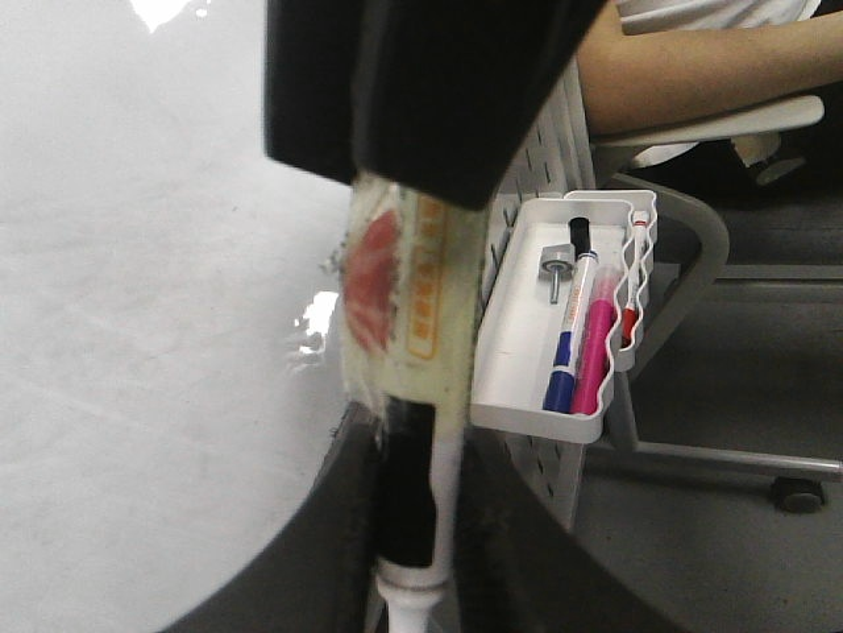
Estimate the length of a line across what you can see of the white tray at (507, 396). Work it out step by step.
Actual span ~ 11.0 cm
Opposite edges: (493, 291), (642, 329)
Apparent span = sqrt((642 - 493)**2 + (329 - 291)**2) = 154 px
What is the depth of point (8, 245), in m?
0.189
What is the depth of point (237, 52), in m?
0.273
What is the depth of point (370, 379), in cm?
10.1
